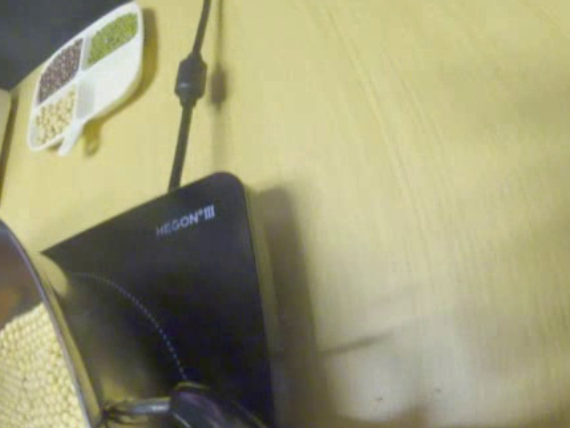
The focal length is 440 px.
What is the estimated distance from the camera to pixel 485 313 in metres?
0.174

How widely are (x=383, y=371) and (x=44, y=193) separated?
1.134ft

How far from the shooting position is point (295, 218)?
0.771 feet

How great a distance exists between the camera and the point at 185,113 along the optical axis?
0.862 ft

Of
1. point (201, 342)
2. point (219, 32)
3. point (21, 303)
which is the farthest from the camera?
point (219, 32)

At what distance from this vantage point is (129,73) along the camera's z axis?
33.0cm

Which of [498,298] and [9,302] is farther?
[9,302]

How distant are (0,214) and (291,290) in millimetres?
368

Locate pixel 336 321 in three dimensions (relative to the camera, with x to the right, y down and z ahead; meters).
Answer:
(0.027, 0.058, 0.204)

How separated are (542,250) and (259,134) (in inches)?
7.05

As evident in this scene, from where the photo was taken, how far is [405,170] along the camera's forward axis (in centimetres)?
21.7

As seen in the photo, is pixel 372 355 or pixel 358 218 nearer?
pixel 372 355

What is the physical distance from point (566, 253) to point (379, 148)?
114mm

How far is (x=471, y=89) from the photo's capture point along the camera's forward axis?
215mm

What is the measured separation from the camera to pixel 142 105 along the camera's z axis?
13.06 inches

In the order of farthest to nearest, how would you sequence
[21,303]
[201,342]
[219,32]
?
[219,32]
[21,303]
[201,342]

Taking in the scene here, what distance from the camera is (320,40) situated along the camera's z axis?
0.274 m

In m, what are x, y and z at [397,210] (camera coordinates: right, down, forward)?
(0.057, -0.004, 0.211)

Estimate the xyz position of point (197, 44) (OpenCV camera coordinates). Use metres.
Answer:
(-0.058, -0.149, 0.298)

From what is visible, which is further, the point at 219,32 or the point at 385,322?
the point at 219,32

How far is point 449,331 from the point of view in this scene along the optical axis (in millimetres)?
178

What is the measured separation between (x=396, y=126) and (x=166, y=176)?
0.519 feet

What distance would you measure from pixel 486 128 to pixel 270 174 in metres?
0.128
